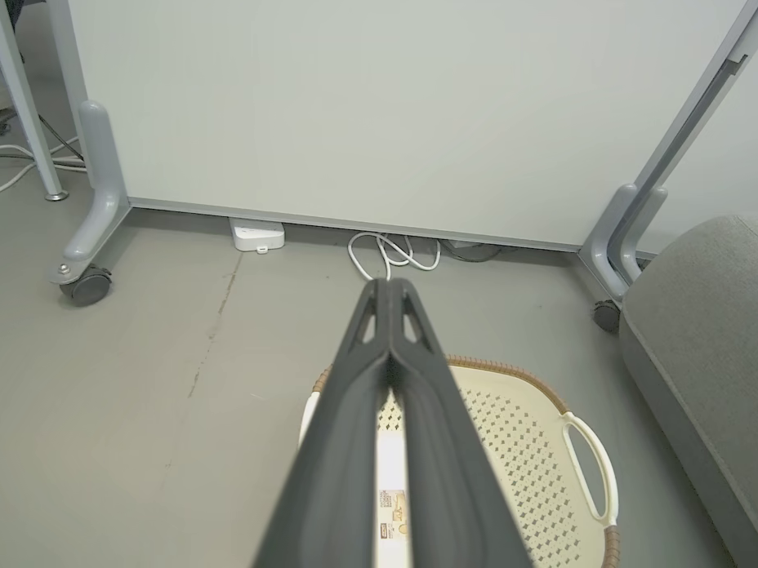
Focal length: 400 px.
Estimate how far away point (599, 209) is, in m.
0.80
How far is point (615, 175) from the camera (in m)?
0.75
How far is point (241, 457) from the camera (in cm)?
47.6
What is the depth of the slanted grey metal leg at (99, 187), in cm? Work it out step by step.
Real size ≈ 23.1 cm
Edges: (84, 273), (110, 125)
Size in the image = sqrt((110 - 84)^2 + (273 - 125)^2) = 150 px
Distance from the camera = focal length * real size / size in the image = 400 * 23.1 / 150 = 61.6 cm
